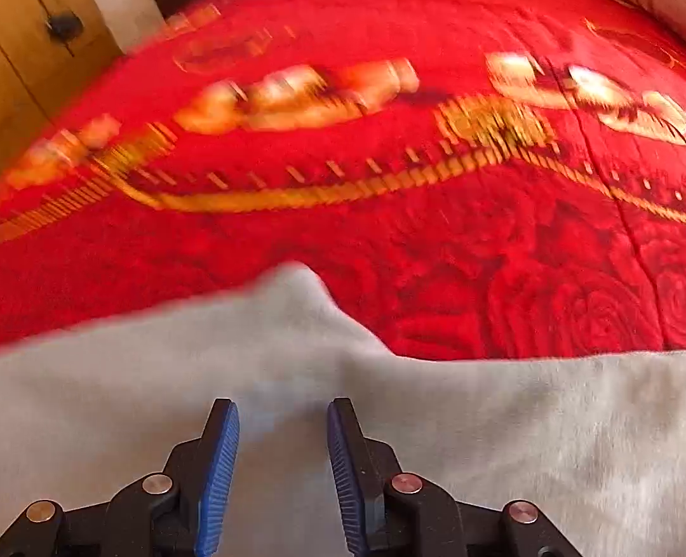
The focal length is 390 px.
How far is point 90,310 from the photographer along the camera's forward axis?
0.188 metres

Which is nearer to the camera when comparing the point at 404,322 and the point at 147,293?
the point at 404,322

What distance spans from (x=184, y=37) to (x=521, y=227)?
28.02 inches

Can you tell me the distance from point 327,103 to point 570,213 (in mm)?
192

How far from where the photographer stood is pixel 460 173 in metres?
0.208

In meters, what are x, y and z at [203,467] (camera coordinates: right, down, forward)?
(-0.031, 0.044, 0.078)

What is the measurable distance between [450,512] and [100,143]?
0.428 meters

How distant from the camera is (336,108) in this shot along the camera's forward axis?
27.3cm

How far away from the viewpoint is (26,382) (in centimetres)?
15.1

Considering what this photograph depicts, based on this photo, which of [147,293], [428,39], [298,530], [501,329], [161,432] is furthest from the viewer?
[428,39]

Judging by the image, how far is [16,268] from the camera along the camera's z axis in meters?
0.235

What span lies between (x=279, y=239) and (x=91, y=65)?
2403 mm

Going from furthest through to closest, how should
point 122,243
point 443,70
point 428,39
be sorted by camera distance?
point 428,39 > point 443,70 > point 122,243

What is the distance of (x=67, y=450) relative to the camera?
131 mm

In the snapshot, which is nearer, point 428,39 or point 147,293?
point 147,293

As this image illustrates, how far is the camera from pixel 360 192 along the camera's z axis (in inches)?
8.22

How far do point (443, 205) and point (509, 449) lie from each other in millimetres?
126

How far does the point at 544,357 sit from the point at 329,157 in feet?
0.546

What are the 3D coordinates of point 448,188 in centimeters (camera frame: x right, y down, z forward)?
(5.7, -4.8, 20.1)

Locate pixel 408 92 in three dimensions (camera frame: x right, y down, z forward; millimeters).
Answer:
(54, -143, 274)

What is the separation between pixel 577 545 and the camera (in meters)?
0.085

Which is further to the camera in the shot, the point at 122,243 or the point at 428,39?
the point at 428,39

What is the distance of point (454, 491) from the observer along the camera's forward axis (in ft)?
0.339
